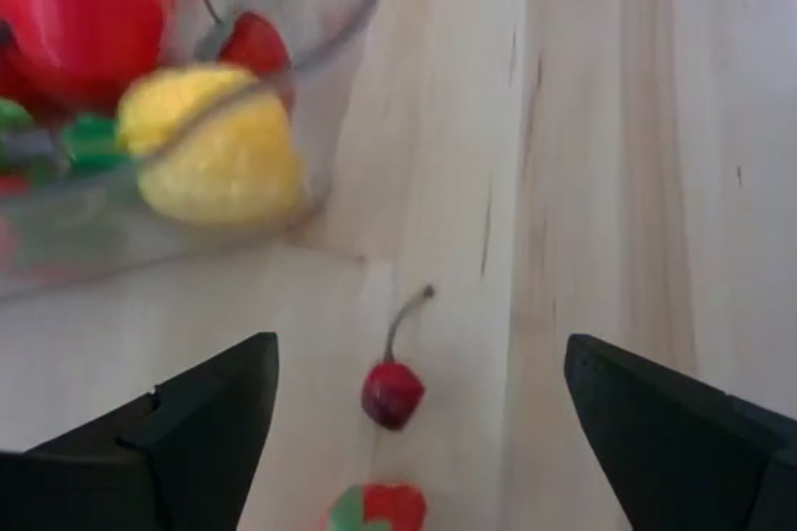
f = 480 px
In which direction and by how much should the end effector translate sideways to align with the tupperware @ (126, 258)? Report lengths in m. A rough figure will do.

left 0.10m

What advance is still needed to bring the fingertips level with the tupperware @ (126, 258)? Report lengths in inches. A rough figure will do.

3in

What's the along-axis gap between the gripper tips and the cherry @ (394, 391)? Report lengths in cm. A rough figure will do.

3cm

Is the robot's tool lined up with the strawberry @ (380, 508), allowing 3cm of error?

no

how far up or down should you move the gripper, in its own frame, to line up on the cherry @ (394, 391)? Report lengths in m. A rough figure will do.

down 0.03m

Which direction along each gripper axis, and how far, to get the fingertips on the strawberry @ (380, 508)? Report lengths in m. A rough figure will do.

left 0.01m, down 0.06m, forward 0.01m

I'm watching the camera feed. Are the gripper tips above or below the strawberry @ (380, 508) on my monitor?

above

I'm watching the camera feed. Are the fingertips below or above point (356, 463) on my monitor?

above

